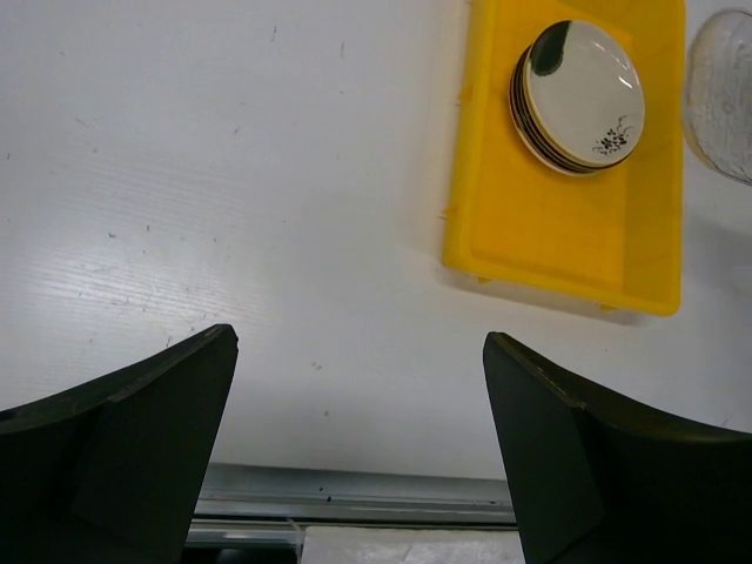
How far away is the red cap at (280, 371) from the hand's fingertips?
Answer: Red cap not visible.
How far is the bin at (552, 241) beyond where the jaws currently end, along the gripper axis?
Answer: 26.1 centimeters.
